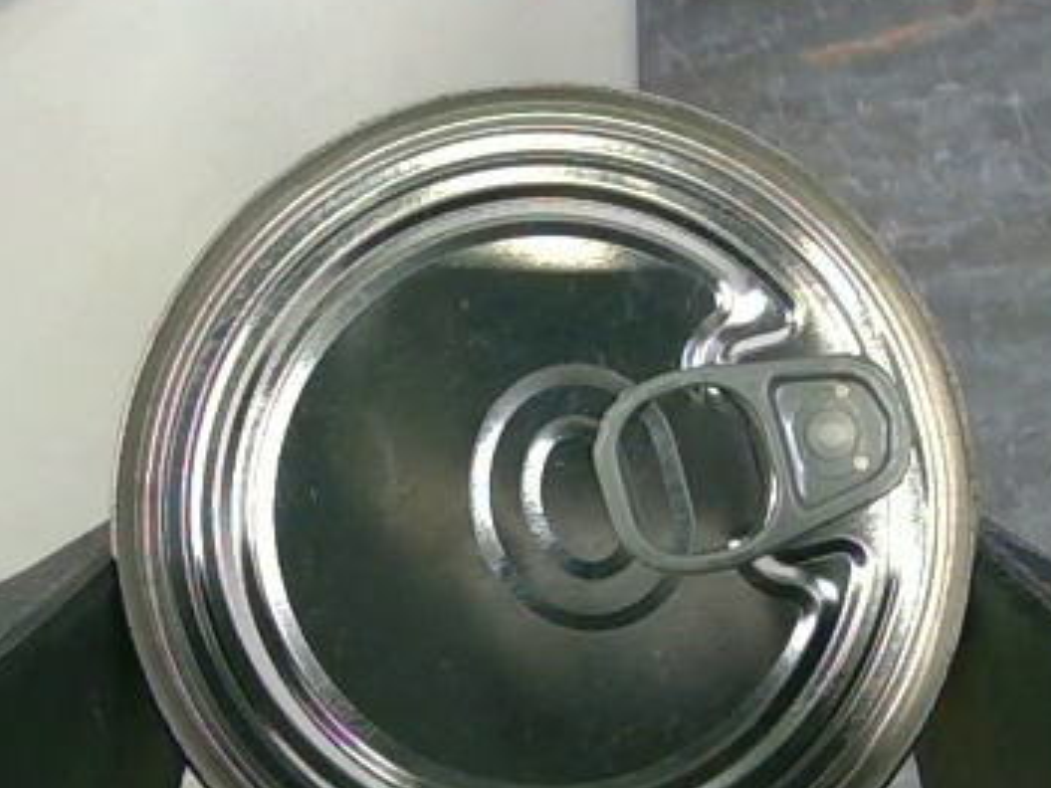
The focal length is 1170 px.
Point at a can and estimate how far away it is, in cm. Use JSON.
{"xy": [547, 485], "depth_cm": 11.8}
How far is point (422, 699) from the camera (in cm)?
11.5
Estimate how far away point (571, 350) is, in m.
0.118
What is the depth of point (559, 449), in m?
0.118
